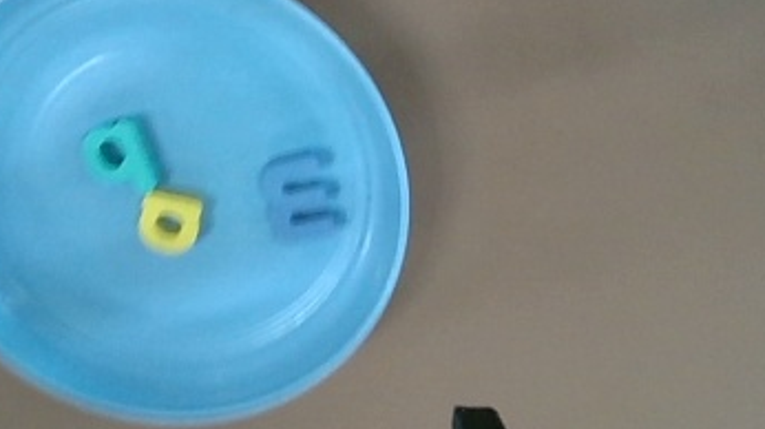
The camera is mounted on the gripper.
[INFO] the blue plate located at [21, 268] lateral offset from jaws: left 9 centimetres
